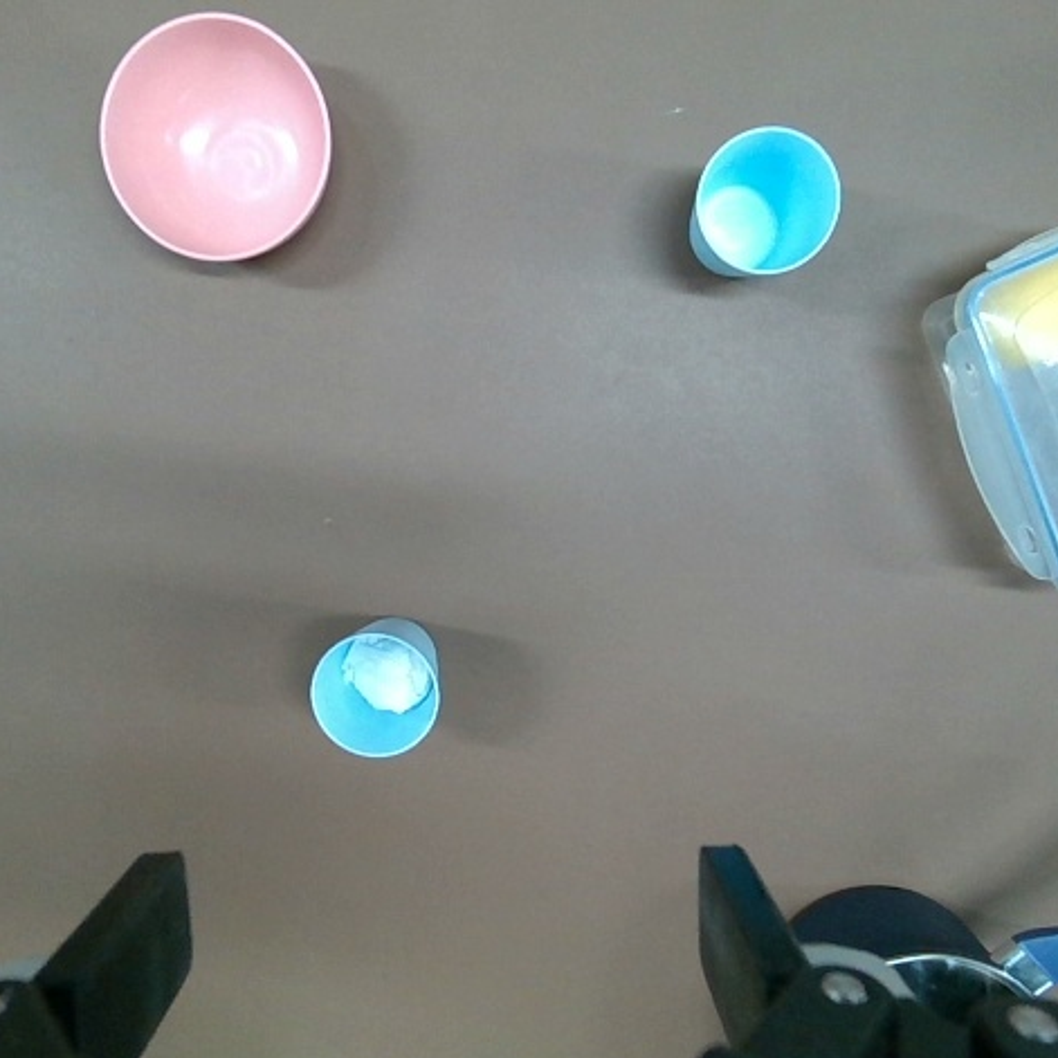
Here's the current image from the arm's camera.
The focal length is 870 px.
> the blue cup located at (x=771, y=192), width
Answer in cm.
Around 8.3 centimeters, I'd say.
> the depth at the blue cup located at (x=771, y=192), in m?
About 0.519 meters from the camera.
